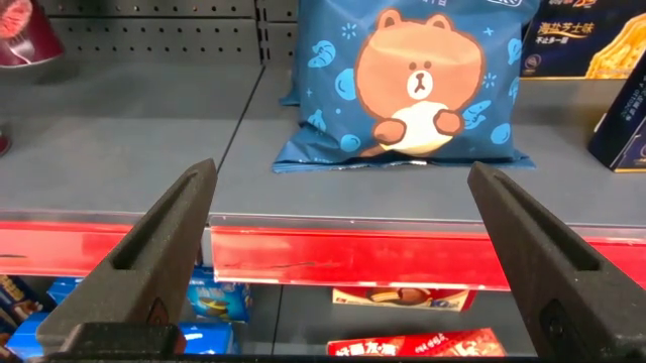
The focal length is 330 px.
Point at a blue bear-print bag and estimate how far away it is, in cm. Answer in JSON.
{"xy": [407, 65], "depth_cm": 26.1}
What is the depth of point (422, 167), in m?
0.280
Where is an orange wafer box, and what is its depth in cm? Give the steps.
Position in the image: (474, 343)
Edges: (328, 342), (500, 342)
Apparent size = 500 - 328 = 172 px
True size ≈ 25.1 cm
Depth = focal length · true size / apparent size = 330 · 25.1 / 172 = 48.2 cm
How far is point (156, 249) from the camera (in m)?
0.080
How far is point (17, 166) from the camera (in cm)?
28.0
